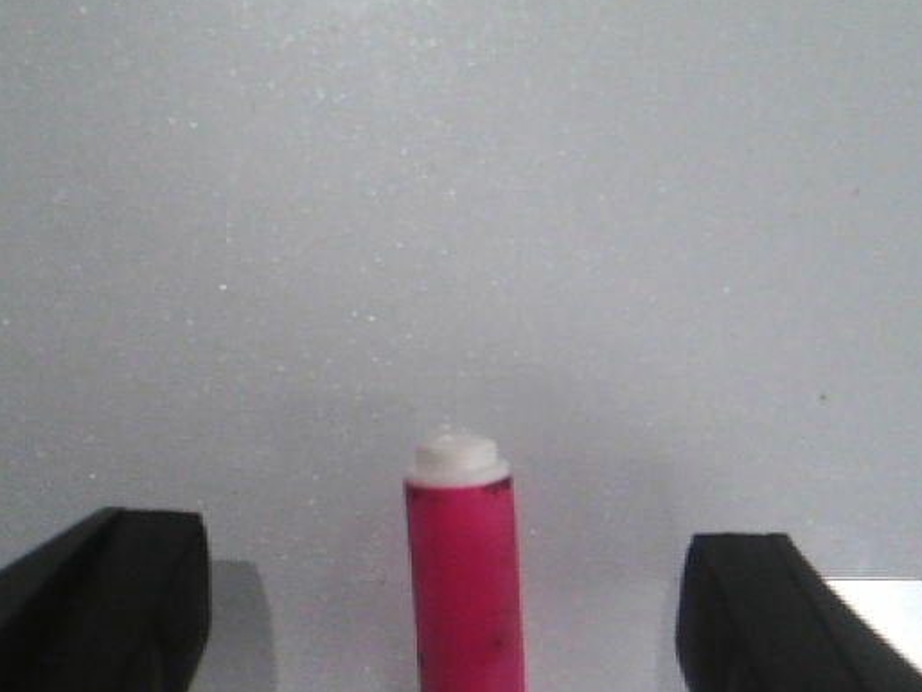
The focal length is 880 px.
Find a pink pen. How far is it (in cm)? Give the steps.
Pixel: (459, 486)
Opposite edges: (419, 647), (521, 640)
Apparent span = √((521 - 419)² + (647 - 640)²) = 102 px
Real span ≈ 1.5 cm
Depth = focal length · real span / apparent span = 880 · 1.5 / 102 = 12.9 cm
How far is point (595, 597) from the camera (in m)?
0.14
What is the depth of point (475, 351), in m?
0.13
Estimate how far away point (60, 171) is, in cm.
13.2
